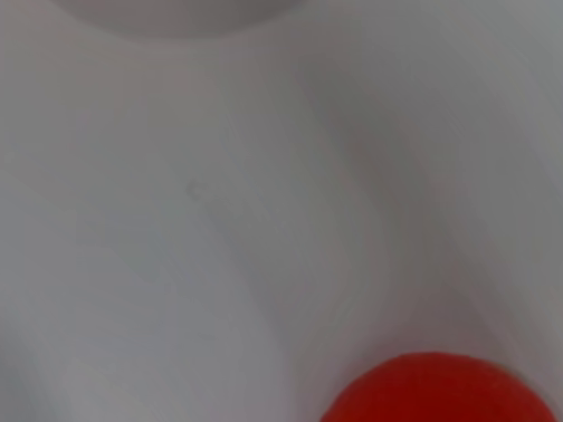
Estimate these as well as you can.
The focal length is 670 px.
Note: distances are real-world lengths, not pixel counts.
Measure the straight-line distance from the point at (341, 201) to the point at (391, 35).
~6.9 cm
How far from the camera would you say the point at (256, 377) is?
It's about 25.1 cm away.
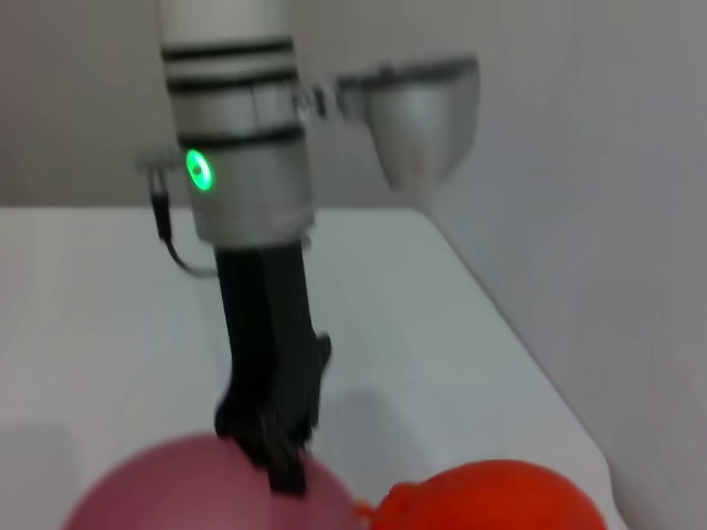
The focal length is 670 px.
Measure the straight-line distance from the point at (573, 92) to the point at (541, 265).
~16.3 cm
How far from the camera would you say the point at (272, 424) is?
It's about 35.0 cm away.
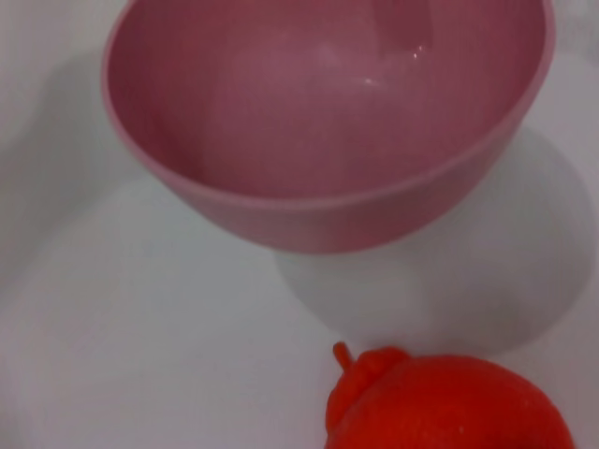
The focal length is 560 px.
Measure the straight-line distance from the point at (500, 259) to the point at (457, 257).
~1.9 cm
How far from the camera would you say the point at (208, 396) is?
It's about 25.4 cm away.
